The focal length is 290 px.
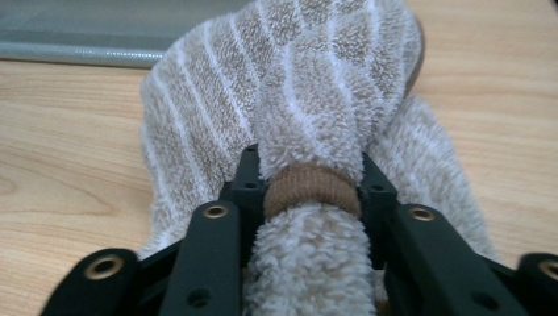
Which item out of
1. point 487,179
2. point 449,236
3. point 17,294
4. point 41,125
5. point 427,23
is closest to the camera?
point 449,236

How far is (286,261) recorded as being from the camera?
0.208ft

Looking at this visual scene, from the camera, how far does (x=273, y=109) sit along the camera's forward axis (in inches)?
3.71

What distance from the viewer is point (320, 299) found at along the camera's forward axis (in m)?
0.057

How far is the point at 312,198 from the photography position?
0.072 metres

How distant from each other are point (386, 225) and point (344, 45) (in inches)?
2.58

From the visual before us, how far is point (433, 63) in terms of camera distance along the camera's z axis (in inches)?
6.53

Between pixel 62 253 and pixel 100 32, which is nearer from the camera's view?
pixel 62 253

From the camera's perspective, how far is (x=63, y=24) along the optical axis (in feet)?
0.641

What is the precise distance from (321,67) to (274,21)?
0.031 meters

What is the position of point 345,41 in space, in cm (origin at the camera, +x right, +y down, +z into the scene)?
(2.5, -4.3, 10.4)

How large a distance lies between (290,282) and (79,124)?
0.142m

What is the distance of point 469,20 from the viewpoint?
190mm

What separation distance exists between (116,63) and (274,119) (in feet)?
0.439

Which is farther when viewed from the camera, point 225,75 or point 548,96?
point 548,96

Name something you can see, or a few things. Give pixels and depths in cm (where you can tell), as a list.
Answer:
- sock (309, 84): 9.5 cm
- brown band (313, 191)

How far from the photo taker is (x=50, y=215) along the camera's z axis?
0.118 metres

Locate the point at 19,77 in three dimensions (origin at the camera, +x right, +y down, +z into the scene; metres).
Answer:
(-0.152, -0.047, 0.167)
